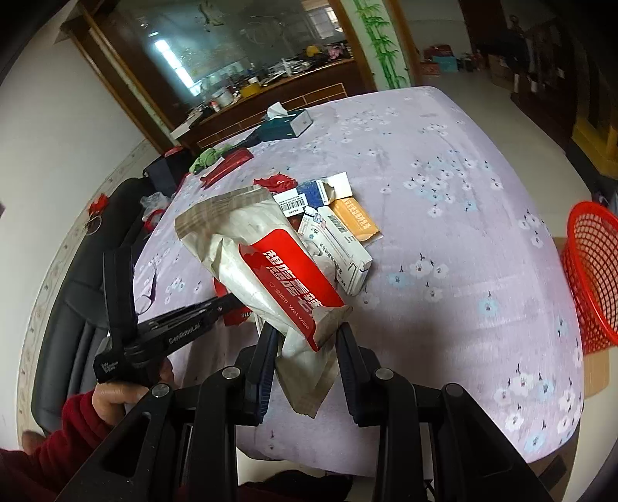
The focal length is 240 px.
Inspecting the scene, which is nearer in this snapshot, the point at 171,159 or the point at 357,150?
the point at 357,150

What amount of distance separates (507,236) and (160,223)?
83.8cm

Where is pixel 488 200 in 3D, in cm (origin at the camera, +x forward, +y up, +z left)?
(24.0, 8.9, -24.9)

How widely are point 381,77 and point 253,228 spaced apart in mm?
1330

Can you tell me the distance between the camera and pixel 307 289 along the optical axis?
11.8 cm

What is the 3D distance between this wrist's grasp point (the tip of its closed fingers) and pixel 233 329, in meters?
0.201

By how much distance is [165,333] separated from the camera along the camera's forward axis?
0.160m

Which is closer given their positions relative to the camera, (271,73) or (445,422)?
(445,422)

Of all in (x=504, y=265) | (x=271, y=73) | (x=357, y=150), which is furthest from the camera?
(x=271, y=73)

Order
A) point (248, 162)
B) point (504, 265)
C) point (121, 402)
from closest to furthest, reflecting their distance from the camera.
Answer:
1. point (121, 402)
2. point (504, 265)
3. point (248, 162)

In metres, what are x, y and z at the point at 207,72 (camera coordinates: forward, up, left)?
(1.352, 1.611, 0.806)

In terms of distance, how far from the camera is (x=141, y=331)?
167 millimetres

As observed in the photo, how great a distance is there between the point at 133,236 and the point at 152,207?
0.218 m

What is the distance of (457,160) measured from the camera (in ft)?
0.998

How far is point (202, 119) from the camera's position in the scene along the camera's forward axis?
1140 mm

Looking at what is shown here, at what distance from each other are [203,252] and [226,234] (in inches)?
0.57

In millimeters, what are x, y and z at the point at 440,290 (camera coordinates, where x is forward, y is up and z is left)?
(217, -25, -142)

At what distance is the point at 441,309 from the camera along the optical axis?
0.206 m

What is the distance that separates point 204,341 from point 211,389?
274 mm

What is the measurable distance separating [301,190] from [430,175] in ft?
0.664

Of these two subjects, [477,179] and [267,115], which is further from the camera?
[267,115]

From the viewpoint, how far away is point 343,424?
181mm

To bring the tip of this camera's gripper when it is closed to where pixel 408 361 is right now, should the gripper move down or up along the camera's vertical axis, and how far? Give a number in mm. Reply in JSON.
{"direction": "down", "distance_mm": 52}

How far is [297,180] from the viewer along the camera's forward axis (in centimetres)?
43.9

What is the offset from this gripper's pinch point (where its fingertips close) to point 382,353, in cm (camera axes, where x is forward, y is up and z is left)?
(8.0, -4.7, -7.4)

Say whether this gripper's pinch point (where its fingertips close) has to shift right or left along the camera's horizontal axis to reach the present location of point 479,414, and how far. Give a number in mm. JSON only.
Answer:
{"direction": "right", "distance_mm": 53}

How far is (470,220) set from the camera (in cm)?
24.1
